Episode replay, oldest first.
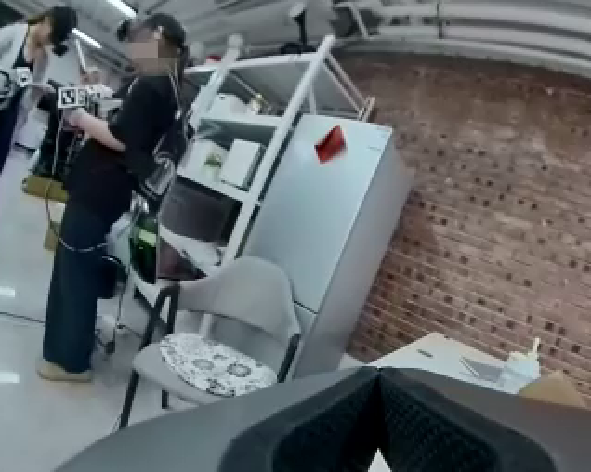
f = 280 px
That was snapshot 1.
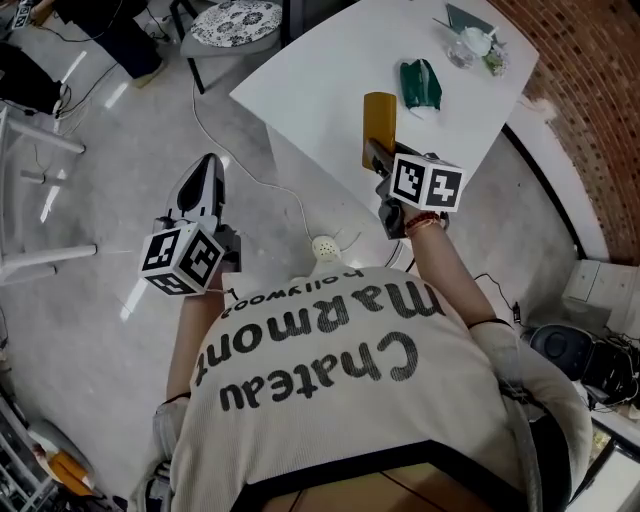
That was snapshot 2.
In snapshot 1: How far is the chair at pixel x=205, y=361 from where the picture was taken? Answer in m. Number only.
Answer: 0.932
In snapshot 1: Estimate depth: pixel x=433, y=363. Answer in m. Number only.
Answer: 0.779
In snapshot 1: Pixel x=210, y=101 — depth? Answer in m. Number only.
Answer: 2.016
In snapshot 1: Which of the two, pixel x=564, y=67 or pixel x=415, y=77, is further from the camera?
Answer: pixel x=415, y=77
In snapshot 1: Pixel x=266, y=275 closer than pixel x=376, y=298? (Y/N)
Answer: Y
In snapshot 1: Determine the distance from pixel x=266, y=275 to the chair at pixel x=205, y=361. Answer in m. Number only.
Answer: 0.426
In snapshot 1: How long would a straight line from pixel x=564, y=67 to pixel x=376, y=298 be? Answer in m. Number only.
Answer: 1.953
